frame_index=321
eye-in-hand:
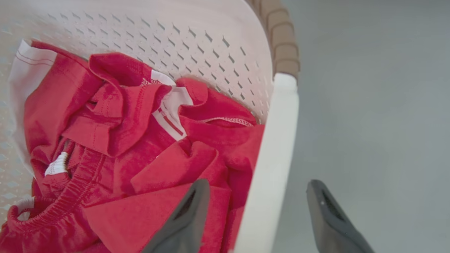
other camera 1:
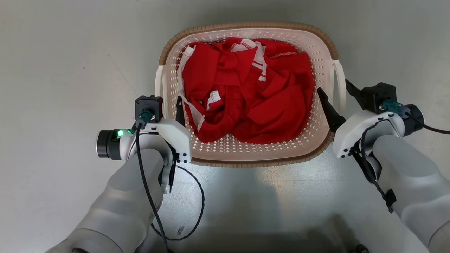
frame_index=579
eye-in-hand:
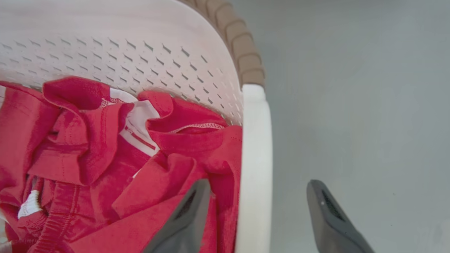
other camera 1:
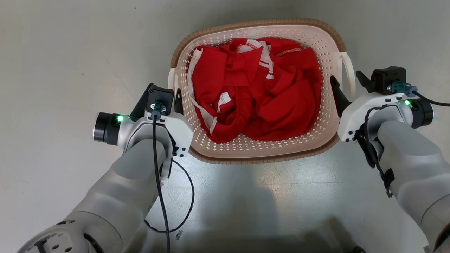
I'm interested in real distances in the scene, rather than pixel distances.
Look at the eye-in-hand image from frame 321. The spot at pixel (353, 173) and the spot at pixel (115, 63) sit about 22.0 cm from each other.
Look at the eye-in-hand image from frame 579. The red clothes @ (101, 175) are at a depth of 20.4 cm.
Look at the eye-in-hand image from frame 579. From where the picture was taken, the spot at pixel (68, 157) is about 19.9 cm away.
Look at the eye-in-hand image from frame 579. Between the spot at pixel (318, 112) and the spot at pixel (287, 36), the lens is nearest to the spot at pixel (318, 112).
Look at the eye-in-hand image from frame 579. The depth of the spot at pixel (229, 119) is 19.9 cm.
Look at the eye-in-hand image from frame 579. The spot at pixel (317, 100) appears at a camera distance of 20.8 cm.
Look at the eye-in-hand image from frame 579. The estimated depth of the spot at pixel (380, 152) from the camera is 17.6 cm.
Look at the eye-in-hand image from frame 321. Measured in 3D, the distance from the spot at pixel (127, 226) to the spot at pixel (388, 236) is 20.4 cm.
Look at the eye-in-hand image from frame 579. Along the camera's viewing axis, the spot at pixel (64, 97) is 21.5 cm out.
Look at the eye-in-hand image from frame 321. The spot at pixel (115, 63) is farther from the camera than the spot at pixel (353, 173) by 3.9 cm.
